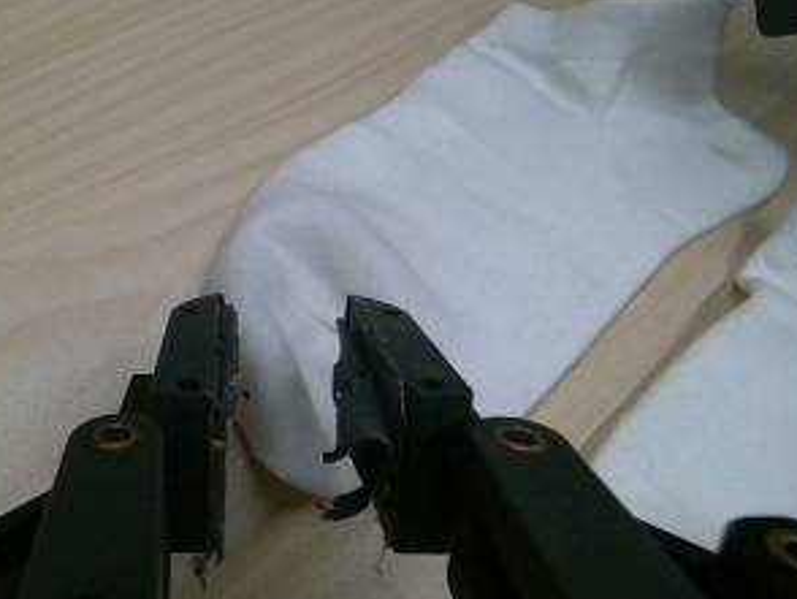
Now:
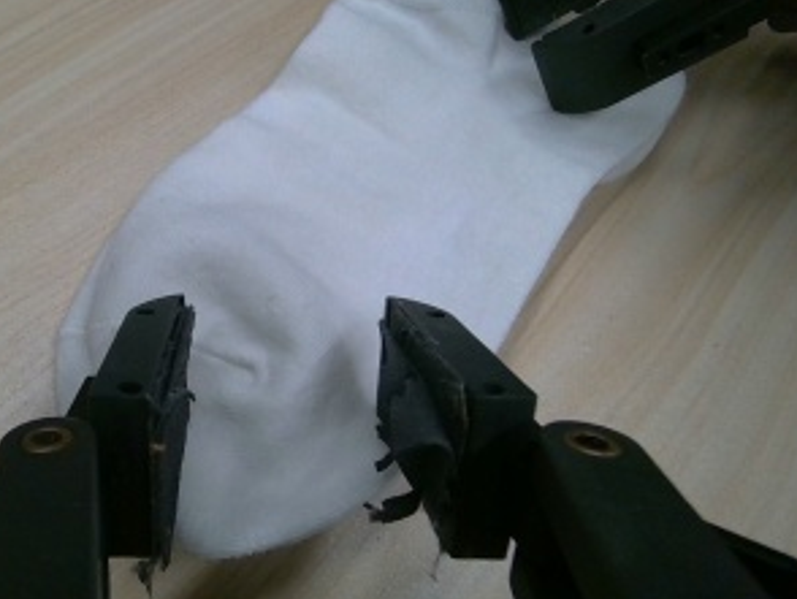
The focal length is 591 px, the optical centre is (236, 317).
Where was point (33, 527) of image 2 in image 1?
on the gripper
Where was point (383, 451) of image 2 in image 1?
on the gripper
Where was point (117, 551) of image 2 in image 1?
on the gripper
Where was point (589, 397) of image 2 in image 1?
out of view
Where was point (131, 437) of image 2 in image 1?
on the gripper
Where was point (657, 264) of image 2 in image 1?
out of view
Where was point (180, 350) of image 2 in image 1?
on the gripper
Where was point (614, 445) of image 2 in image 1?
on the gripper
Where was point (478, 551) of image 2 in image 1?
on the gripper
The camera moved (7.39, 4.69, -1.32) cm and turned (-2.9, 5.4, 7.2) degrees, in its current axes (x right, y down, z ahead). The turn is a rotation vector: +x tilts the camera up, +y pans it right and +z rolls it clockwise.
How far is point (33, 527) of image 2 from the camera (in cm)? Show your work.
Same point in image 1: it moves with the camera, so can't triangulate
Depth ≈ 5.5 cm
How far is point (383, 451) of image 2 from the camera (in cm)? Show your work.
Same point in image 1: it moves with the camera, so can't triangulate
Depth ≈ 9.8 cm
